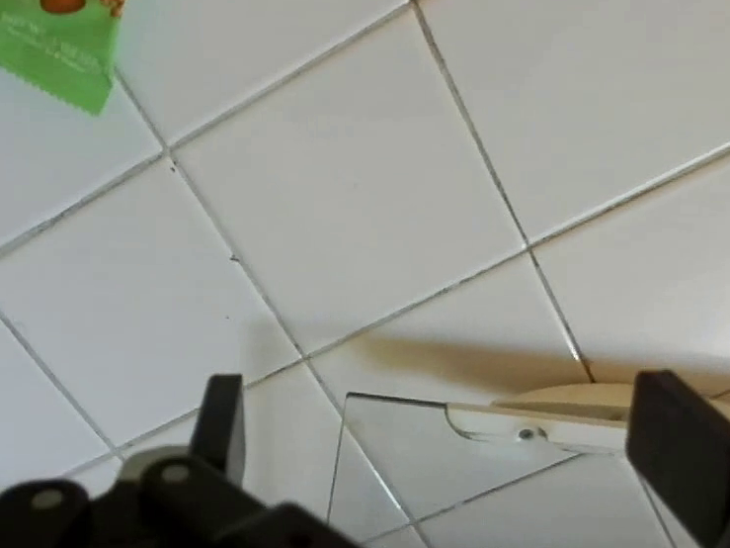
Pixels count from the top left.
### How far does the tiled counter at <338, 186> lie from the point of view of this shot (cm)? Number only.
30.2

### Which has the larger distance to the camera, the surface at <145, 241> or the surface at <53, 70>?
surface at <145, 241>

### I want to know how far the surface at <55, 144> is from the tiled counter at <338, 186>. Answer in cm. Number only.
11.8

